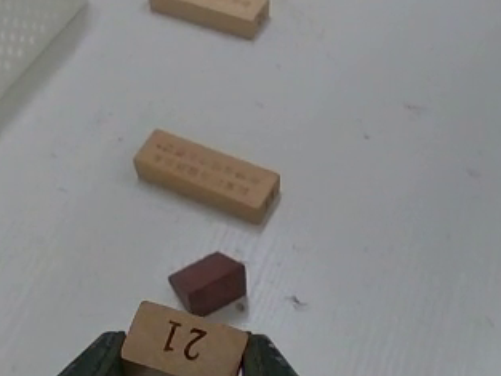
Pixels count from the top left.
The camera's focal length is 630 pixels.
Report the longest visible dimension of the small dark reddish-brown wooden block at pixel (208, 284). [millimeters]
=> 34 millimeters.
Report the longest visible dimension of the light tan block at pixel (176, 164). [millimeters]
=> 76 millimeters.
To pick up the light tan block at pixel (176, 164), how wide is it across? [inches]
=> 1 inch.
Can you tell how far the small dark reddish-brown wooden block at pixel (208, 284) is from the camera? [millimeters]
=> 286 millimeters.
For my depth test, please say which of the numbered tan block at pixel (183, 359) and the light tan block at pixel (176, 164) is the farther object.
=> The light tan block.
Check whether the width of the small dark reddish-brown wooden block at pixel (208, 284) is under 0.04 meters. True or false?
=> True.
